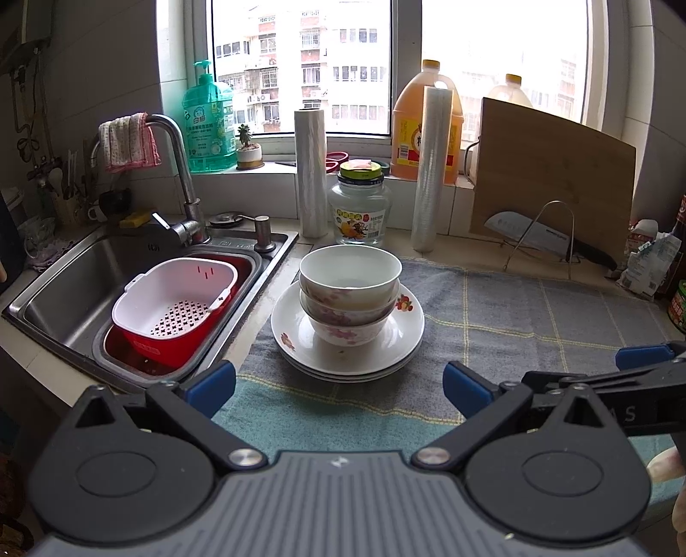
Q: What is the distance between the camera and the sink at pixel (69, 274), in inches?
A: 23.6 inches or so.
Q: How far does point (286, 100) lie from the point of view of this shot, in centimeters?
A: The camera is 67.2 centimeters from point (286, 100).
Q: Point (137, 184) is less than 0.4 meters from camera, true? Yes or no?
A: No.
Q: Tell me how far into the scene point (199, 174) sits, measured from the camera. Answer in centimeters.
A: The depth is 66.9 centimeters.
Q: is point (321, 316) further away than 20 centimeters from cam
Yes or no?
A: Yes.
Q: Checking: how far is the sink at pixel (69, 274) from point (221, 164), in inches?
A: That's roughly 19.4 inches.
